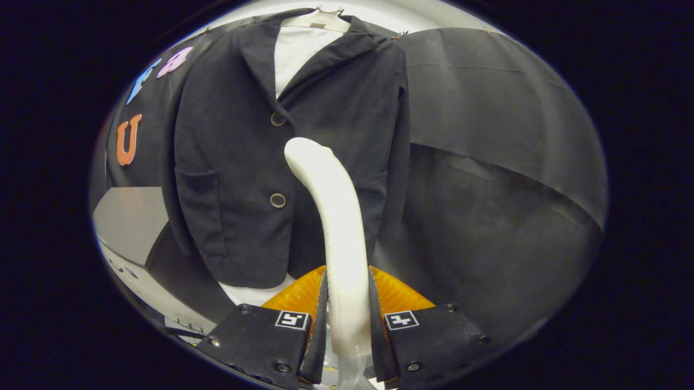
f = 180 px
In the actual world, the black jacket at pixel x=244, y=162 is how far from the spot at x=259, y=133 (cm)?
Roughly 4.5 cm

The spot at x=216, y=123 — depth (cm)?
Roughly 14.5 cm

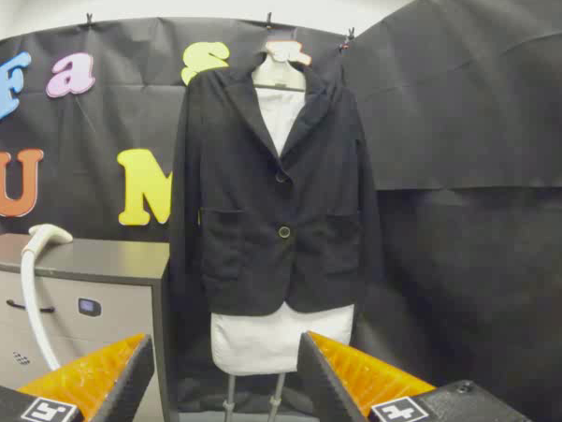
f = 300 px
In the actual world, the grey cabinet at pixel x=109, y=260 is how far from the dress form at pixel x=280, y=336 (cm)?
Roughly 43.2 cm

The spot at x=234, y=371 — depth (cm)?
Roughly 63.5 cm

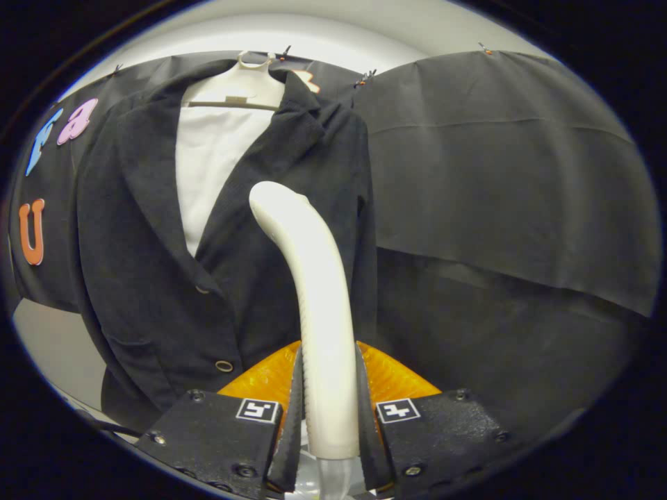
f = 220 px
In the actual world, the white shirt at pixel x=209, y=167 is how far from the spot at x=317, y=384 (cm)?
Roughly 22.2 cm

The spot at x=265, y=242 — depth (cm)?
Roughly 21.8 cm

